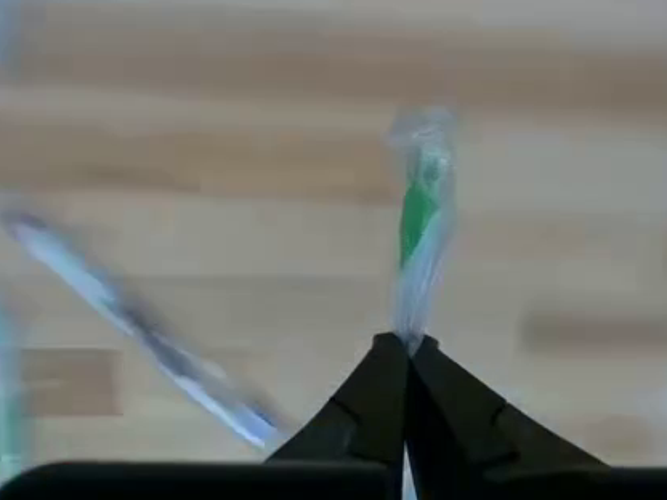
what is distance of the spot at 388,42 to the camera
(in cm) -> I'd estimate 23.0 cm.
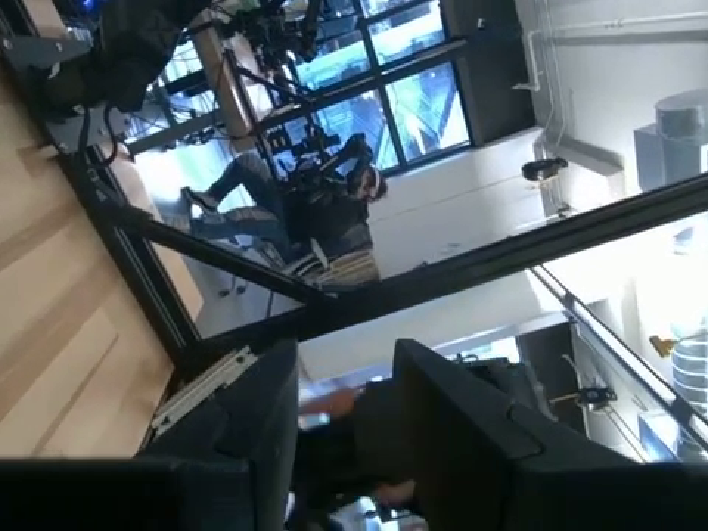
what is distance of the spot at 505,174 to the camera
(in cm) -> I'd estimate 461.1 cm.
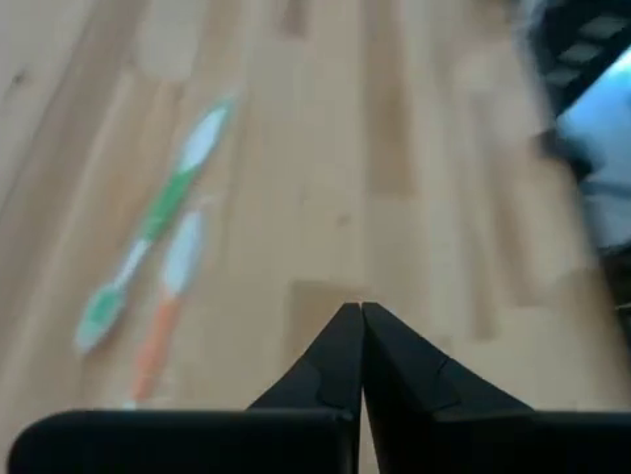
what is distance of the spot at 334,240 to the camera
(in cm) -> I'd estimate 28.4 cm.
